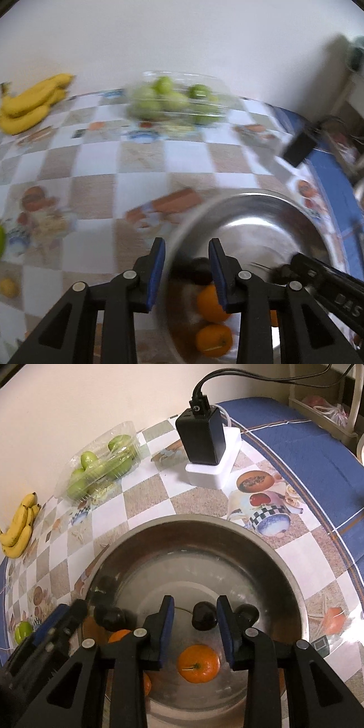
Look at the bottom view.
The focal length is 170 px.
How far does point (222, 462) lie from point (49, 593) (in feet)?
1.16

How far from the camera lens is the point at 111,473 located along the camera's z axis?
265 millimetres

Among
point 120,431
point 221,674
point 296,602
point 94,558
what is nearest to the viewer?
point 296,602

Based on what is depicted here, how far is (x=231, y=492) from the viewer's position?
204 mm

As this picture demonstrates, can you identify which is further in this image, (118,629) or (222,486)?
(222,486)

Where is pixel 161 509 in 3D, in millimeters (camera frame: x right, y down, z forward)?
(-28, -49, 226)

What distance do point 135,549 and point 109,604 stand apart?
0.247 ft

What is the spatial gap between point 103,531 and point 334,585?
0.31 m

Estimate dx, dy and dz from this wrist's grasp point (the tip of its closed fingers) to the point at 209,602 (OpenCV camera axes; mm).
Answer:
(15, 7, 24)

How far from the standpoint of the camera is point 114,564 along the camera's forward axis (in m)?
0.19

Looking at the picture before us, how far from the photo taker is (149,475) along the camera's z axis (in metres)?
0.26

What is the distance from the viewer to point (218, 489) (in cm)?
21.2

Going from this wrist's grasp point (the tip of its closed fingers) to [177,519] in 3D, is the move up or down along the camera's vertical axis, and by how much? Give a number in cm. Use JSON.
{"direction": "up", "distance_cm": 7.1}

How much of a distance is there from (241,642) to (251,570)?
0.313 feet

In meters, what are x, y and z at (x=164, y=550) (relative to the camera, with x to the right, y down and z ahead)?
(-0.020, 0.005, 0.191)

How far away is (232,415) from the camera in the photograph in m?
0.28

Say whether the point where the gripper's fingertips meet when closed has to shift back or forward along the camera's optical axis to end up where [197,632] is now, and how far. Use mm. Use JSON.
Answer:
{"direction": "forward", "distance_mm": 29}

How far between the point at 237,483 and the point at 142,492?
13.9 centimetres

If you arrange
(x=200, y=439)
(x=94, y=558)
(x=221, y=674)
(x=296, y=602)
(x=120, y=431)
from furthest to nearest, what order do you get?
(x=120, y=431)
(x=94, y=558)
(x=200, y=439)
(x=221, y=674)
(x=296, y=602)

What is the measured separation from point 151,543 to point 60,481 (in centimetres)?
28.0

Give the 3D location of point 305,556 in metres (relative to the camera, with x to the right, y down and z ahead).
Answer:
(0.131, 0.010, 0.147)

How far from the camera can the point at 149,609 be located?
178 mm

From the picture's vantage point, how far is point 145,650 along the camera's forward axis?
68 mm

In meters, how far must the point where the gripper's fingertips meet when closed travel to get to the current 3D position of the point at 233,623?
0.05

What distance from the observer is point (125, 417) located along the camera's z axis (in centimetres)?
30.3

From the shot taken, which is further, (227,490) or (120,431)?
(120,431)

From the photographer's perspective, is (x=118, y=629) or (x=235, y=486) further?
(x=235, y=486)
